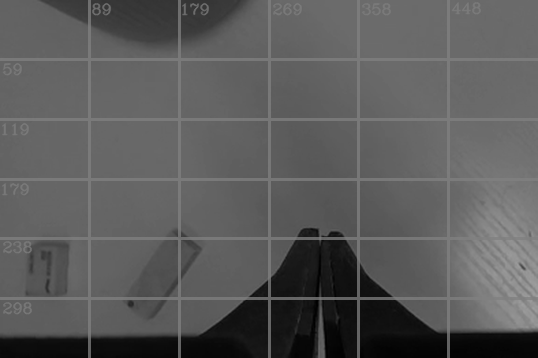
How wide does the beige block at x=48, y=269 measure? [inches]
1.0 inches.

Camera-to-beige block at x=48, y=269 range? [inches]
13.4 inches.

